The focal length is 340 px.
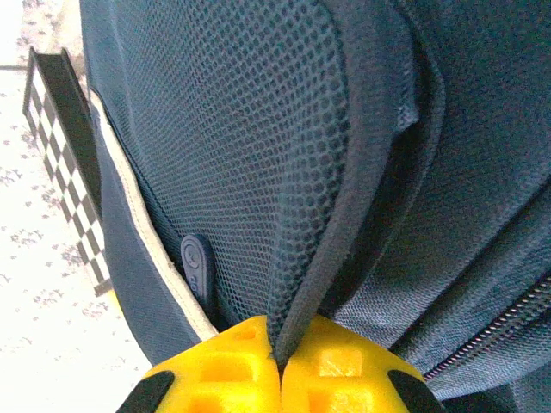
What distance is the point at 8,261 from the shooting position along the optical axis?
1.879ft

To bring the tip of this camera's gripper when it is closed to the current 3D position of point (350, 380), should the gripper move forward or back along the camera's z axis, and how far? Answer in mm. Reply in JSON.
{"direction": "back", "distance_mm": 33}

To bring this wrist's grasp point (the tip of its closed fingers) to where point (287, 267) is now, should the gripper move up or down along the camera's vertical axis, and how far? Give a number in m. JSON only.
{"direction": "up", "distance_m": 0.023}

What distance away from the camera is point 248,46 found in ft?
0.223

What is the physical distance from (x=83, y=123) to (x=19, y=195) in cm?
24.4

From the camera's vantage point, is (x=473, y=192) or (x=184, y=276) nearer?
(x=473, y=192)

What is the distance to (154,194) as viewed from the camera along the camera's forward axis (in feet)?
0.399

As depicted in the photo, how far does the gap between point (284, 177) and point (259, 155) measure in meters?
0.011

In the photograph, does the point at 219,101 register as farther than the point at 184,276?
No

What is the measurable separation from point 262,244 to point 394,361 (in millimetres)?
39

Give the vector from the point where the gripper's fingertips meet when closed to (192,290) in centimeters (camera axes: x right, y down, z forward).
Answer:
(-2.9, -0.8, 1.8)

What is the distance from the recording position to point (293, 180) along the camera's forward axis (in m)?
0.064

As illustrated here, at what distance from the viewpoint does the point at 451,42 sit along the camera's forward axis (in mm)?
66

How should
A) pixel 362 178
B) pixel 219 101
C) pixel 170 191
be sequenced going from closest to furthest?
1. pixel 362 178
2. pixel 219 101
3. pixel 170 191

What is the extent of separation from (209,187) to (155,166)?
0.031 m

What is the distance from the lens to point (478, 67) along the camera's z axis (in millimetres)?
66

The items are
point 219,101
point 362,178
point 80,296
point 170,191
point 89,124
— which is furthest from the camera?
point 80,296

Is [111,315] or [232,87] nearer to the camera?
[232,87]

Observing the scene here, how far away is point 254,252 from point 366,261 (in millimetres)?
29

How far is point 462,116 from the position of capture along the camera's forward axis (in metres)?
0.071

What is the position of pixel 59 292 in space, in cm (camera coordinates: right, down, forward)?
(-40.2, 15.8, 61.7)

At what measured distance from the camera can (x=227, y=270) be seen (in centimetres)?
9.9

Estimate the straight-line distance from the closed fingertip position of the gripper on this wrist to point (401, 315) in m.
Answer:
0.036

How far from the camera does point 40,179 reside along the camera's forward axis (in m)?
0.622

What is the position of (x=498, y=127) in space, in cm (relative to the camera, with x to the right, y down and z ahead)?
(4.6, -1.6, 6.8)

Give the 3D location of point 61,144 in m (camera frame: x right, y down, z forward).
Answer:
(-0.316, -0.091, 0.489)

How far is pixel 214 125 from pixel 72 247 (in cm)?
68.0
